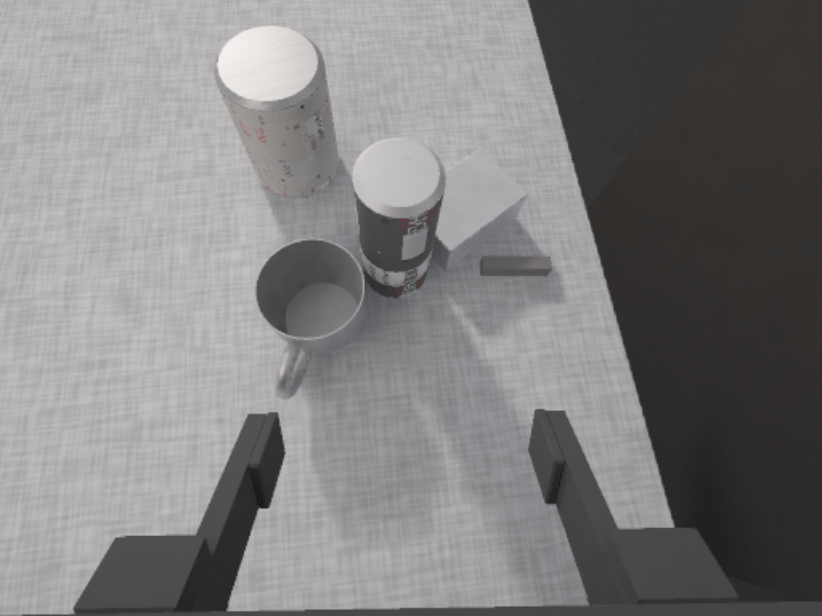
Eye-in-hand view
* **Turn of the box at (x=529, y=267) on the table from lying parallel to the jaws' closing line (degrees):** 0 degrees
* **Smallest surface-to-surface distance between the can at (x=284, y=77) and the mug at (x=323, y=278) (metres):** 0.075 meters
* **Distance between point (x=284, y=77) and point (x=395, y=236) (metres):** 0.137 meters
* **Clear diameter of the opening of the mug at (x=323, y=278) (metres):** 0.070 meters
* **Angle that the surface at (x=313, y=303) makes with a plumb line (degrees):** 90 degrees
